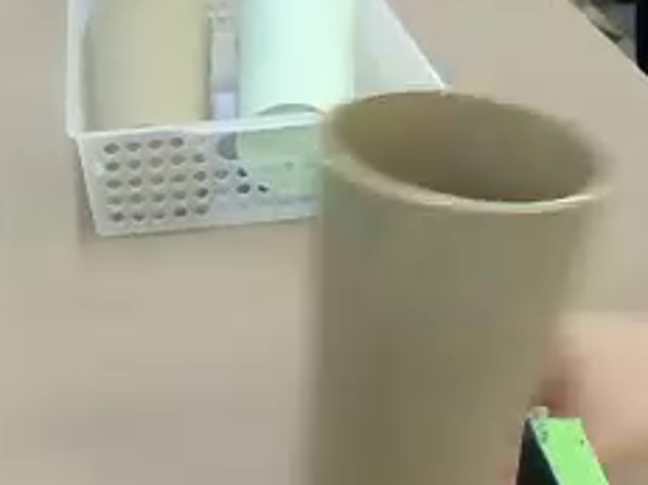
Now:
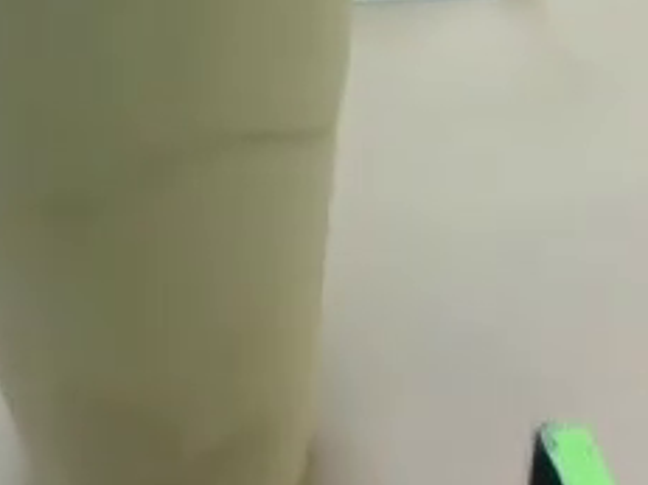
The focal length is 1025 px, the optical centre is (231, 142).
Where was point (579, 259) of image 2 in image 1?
hidden
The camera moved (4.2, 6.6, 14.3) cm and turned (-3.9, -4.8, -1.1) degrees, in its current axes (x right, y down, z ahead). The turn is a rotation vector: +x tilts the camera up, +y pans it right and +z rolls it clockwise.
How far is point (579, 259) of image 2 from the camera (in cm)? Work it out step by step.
Match in image 1: hidden, so can't triangulate
Depth by eye ≈ 29.0 cm
